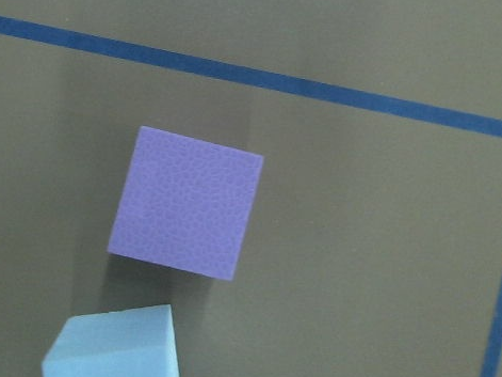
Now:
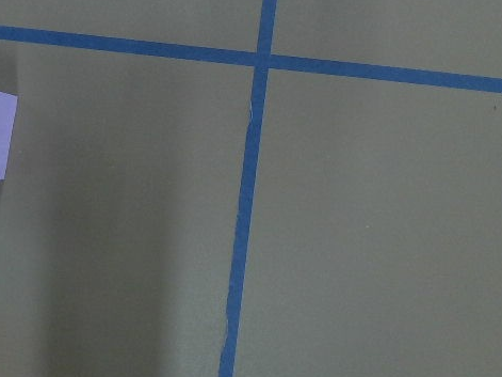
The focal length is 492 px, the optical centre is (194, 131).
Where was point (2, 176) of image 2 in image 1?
hidden
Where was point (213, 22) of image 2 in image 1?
[487, 89]
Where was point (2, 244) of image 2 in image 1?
[212, 332]
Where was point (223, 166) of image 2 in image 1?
[483, 259]
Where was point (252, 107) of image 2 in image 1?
out of view
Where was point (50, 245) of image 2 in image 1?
[271, 338]
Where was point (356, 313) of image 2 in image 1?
out of view
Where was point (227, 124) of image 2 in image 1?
[493, 211]
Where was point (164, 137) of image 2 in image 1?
[419, 219]
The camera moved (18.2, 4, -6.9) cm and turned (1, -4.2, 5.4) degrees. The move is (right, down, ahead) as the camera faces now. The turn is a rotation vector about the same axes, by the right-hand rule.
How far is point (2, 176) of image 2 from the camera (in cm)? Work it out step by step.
In image 1: hidden, so can't triangulate
Estimated depth ~ 35.3 cm
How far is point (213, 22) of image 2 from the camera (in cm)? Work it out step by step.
In image 1: (487, 89)
Lens distortion: small
Corrected for the turn = (487, 89) rotated by (-1, 4.2, -5.4) degrees = (532, 65)
Shift in x = 532 - 213 = 319 px
Pixels from centre = 532 - 194 = 338 px
Depth = (focal length * move right - pixels from centre * move ahead) / shift = (492 * 18.2 - 338 * (-6.9)) / 319 = (8954.4 - (-2332.2)) / 319 = 11286.6 / 319 = 35.4 cm
